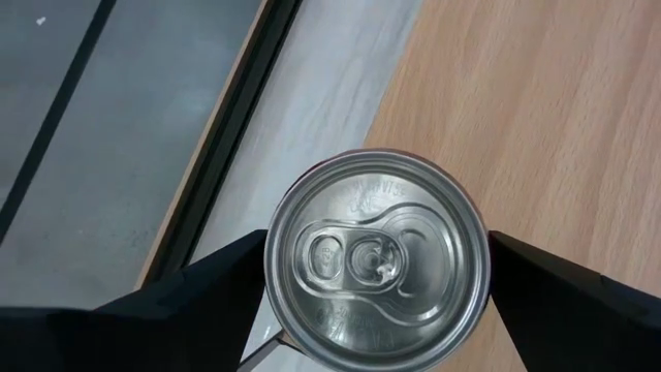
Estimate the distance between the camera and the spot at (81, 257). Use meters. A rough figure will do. The camera is 1.09 meters from the spot at (81, 257).
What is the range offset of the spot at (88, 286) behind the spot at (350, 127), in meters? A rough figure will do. Just about 0.80 meters.
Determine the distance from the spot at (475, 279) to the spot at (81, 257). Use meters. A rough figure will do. My estimate is 1.34 meters.
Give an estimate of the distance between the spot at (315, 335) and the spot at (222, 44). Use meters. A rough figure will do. Somewhere around 1.25 meters.
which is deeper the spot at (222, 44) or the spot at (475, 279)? I'd go with the spot at (222, 44).
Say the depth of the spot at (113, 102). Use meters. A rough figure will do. I'd say 1.17 meters.
